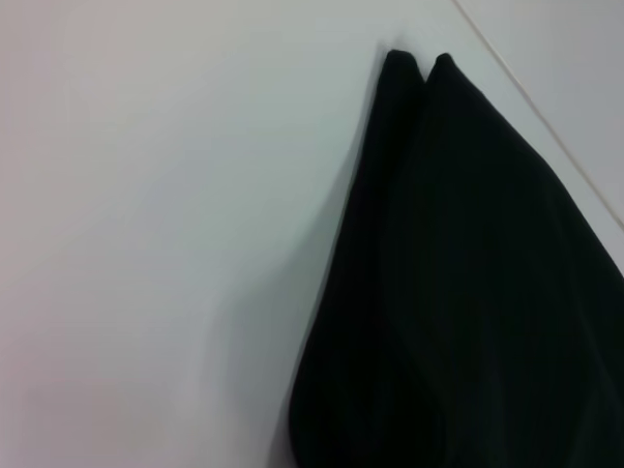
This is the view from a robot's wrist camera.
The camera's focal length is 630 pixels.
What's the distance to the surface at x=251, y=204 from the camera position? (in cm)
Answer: Roughly 20.2 centimeters.
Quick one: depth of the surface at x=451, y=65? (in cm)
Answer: It's roughly 28.7 centimeters from the lens.
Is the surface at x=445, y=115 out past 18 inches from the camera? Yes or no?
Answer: No.
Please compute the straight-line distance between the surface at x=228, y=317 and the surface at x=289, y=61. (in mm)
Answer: The distance is about 98 millimeters.
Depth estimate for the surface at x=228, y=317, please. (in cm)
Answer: Looks like 18.7 centimeters.
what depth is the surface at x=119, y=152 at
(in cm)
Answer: I'd estimate 17.1 centimeters.
